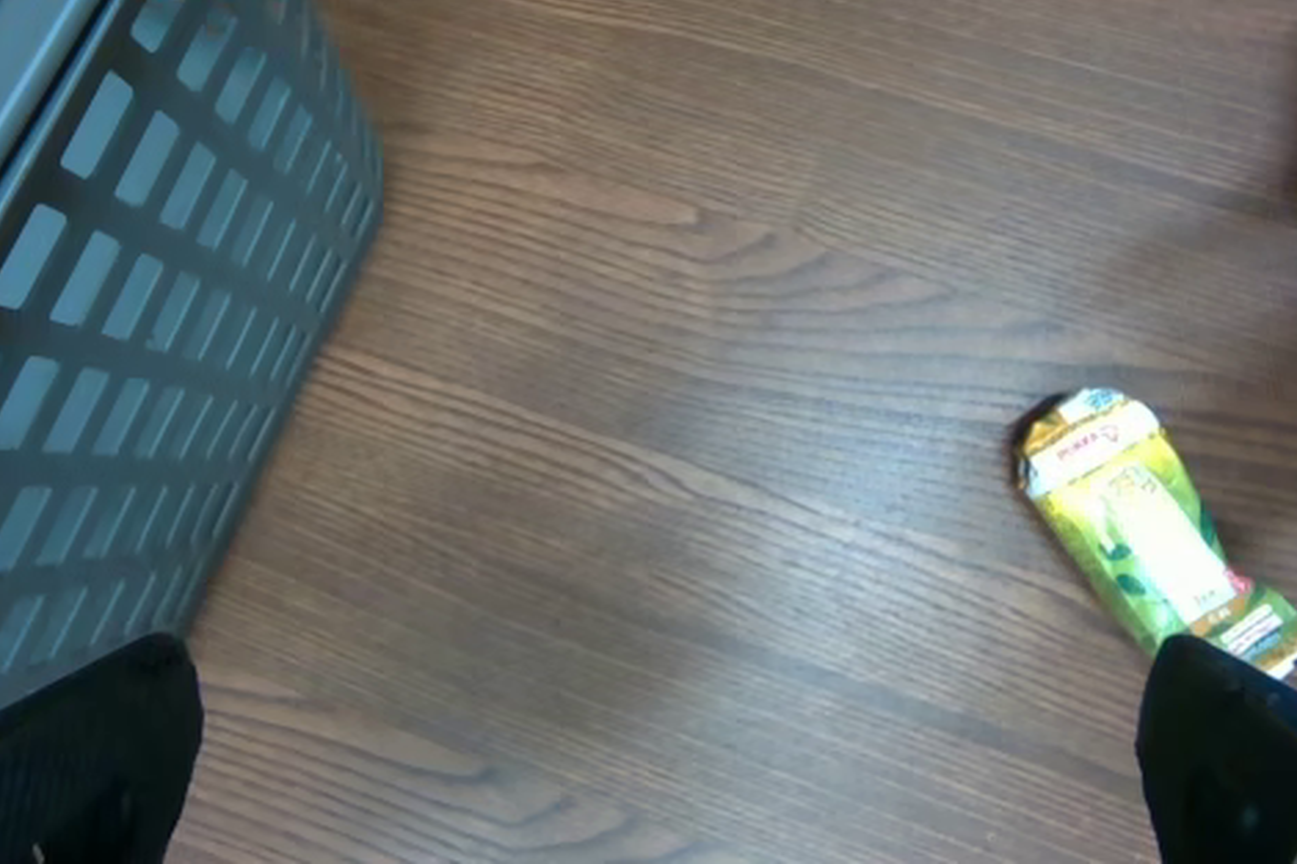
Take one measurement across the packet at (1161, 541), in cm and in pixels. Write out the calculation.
Real span ≈ 5.5 cm
Opposite edges: (1096, 590), (1203, 511)
Span in the image = √((1203 - 1096)² + (590 - 511)²) = 133 px
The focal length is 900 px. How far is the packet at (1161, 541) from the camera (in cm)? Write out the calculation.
Depth = focal length · real span / span in the image = 900 · 5.5 / 133 = 37.2 cm
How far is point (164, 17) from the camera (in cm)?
23.0
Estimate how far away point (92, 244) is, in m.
0.236
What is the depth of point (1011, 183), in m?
0.450
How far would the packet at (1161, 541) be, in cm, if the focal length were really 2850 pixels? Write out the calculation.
Depth = focal length · real span / span in the image = 2850 · 5.5 / 133 = 117.9 cm
